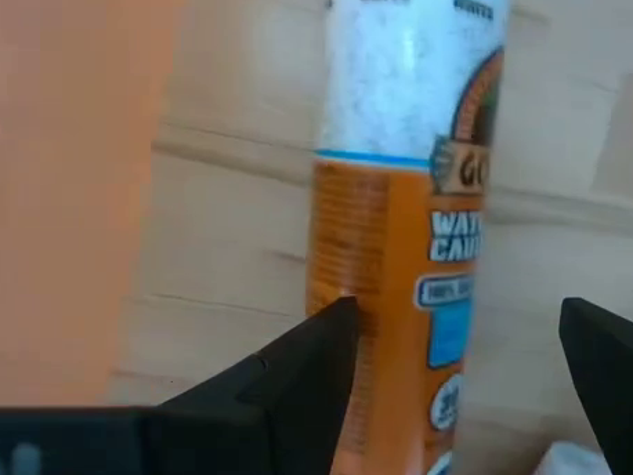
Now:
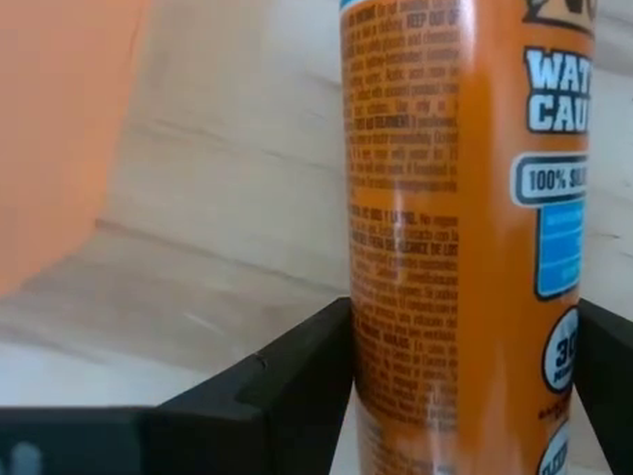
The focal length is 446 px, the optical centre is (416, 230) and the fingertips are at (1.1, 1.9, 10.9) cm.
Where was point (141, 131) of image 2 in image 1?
[143, 303]
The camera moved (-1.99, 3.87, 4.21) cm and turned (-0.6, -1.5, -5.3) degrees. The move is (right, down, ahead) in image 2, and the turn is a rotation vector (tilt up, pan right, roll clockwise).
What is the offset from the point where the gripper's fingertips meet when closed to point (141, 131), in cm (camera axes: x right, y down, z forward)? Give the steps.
Match in image 1: (143, 303)
Lens distortion: small
Corrected for the turn = (143, 303) rotated by (0.6, 1.5, 5.3) degrees = (154, 273)
Shift in y = 273 − 131 = 142 px
Pixels from centre = 273 − 230 = 43 px
Depth = (focal length × move down − pixels from centre × move ahead) / shift = (446 × 3.87 − 43 × 4.21) / 142 = (1726.02 − 181.03) / 142 = 1544.99 / 142 = 10.9 cm
Right of the camera = (x − centre x) × depth / focal length = (141 − 416) × 10.9 / 446 = -6.7 cm
Down from the camera = (y − centre y) × depth / focal length = (131 − 230) × 10.9 / 446 = -2.4 cm
From the fingertips = (right, down, depth) − fingertips = (-6.7, -2.4, 10.9) − (1.1, 1.9, 10.9) = (-7.8, -4.3, 0.0) cm
Is that point where the fingertips would close? no
